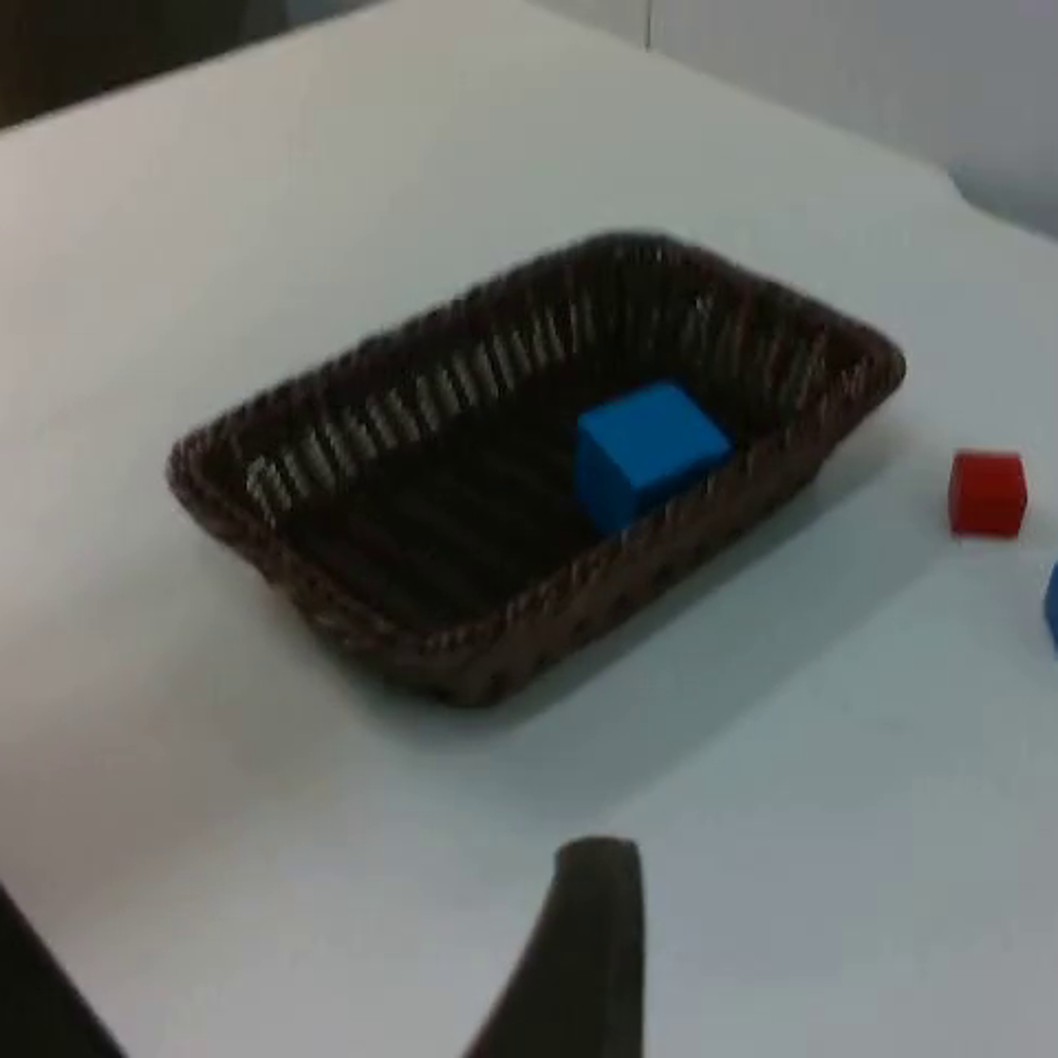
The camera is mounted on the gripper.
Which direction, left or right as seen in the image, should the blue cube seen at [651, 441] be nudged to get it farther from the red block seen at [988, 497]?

left

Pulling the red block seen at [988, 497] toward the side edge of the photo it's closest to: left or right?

right

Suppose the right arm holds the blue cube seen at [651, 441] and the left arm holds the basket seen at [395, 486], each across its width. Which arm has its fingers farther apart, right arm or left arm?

left arm

